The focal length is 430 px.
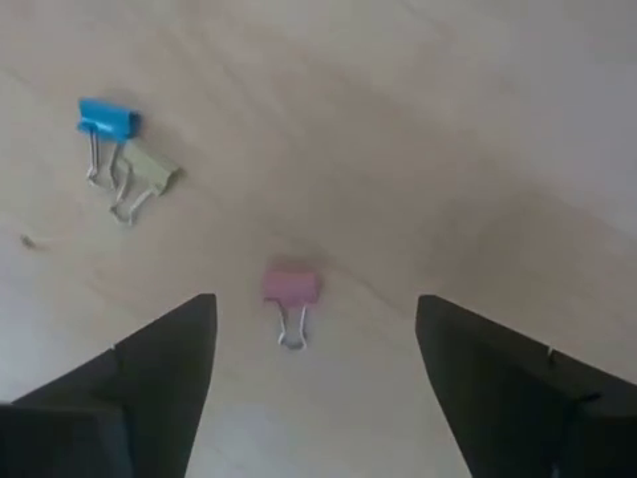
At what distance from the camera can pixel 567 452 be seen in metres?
0.065

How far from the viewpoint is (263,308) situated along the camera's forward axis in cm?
12.6

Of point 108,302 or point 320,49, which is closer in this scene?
point 320,49

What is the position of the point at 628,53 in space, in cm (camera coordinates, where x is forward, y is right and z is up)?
(10.3, 7.0, 4.2)

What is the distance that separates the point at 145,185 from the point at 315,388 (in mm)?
78

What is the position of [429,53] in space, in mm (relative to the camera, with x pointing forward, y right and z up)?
(107, 27, 45)

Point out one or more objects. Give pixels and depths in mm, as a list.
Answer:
- pink clip [289,288]: 123 mm

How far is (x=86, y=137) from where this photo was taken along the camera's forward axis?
118mm

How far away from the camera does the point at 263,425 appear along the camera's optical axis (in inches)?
5.26

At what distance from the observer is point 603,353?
0.120 meters

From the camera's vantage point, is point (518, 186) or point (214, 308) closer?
point (214, 308)

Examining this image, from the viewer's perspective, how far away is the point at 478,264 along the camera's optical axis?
0.386 ft

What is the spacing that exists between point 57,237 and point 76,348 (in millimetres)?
37

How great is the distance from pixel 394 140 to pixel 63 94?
0.092 meters

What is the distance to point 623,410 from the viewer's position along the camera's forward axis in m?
0.056

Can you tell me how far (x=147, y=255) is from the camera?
0.407 ft

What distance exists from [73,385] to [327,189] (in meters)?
0.078

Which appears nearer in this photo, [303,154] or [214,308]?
[214,308]
